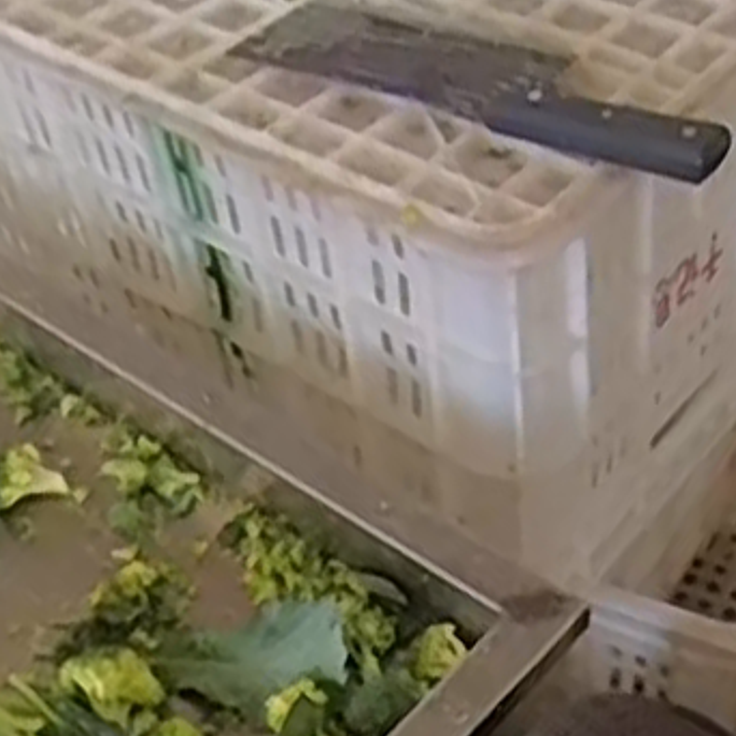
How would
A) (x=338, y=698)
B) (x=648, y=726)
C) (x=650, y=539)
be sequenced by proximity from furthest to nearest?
(x=650, y=539) > (x=338, y=698) > (x=648, y=726)

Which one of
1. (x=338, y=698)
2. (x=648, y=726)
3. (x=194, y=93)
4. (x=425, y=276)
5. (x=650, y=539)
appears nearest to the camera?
(x=648, y=726)

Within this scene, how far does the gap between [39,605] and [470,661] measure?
242 mm

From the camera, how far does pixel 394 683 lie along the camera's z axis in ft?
1.940

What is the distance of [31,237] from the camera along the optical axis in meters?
0.957

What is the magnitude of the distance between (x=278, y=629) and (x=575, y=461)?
21.2 cm

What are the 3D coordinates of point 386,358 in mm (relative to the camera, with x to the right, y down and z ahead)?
(10, -5, 730)

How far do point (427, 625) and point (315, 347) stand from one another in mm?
212

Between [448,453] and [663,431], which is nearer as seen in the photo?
[448,453]

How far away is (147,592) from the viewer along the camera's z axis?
66.9 cm

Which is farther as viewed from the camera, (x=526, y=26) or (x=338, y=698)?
(x=526, y=26)

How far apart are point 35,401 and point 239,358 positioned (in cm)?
12.6

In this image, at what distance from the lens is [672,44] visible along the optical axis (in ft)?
2.408

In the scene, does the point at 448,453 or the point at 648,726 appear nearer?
the point at 648,726

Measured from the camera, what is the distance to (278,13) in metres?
0.820

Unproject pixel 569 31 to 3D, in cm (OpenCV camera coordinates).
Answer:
(11.5, -19.1, 75.7)

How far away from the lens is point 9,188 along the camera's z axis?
3.066ft

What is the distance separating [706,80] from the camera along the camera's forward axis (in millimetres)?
701

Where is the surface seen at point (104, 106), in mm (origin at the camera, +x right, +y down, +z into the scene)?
(-148, -147, 783)

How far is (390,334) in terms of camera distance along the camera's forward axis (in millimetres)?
714

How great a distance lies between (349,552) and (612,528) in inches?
9.12

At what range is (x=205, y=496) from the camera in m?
0.718

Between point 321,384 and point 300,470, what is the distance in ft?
0.464
